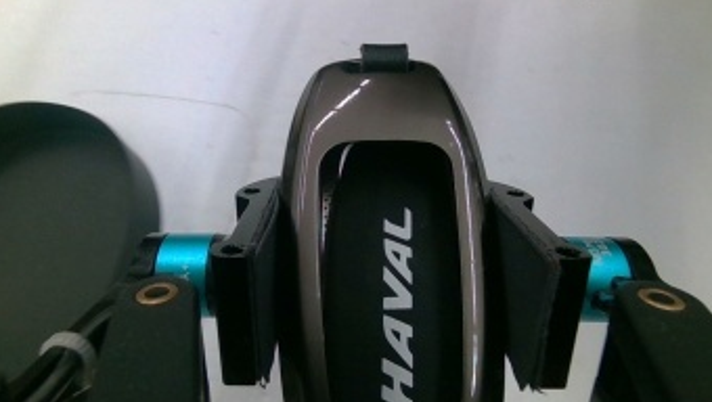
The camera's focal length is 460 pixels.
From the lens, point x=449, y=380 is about 0.074 m away.
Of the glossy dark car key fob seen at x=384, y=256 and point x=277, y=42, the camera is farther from point x=277, y=42.
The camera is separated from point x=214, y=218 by 0.246 m.
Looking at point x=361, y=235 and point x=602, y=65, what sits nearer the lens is point x=361, y=235.
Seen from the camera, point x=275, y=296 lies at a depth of 0.078 m.
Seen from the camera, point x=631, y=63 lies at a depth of 0.269 m.
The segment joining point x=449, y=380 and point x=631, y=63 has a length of 0.266 m.
